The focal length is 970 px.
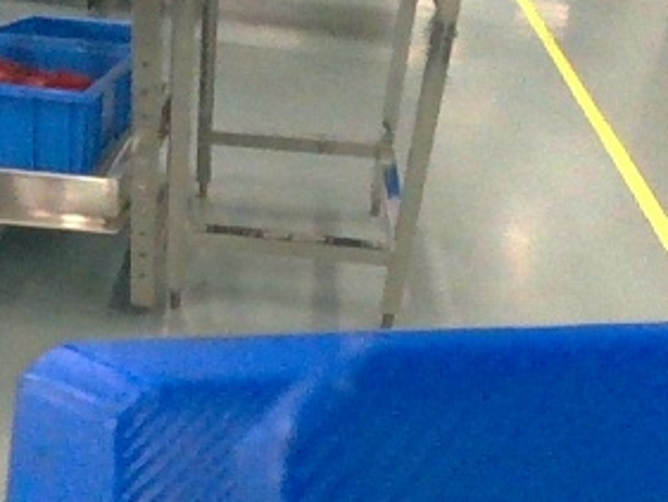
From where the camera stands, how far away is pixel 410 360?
68 millimetres

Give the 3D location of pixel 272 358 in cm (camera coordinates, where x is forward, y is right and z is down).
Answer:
(8.4, -0.6, 0.9)

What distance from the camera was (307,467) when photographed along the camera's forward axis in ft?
0.20

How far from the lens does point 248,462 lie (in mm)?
64

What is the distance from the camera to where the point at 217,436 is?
81mm

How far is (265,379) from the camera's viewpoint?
83mm

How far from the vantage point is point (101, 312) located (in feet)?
6.63

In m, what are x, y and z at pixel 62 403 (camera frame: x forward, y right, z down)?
(0.089, -0.026, 0.014)

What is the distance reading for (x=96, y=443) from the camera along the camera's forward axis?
0.09m

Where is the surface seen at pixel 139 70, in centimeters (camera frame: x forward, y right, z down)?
(177.8, -35.7, -32.5)

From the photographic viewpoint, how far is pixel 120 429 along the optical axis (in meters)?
0.09

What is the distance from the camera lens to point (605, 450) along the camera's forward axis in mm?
70
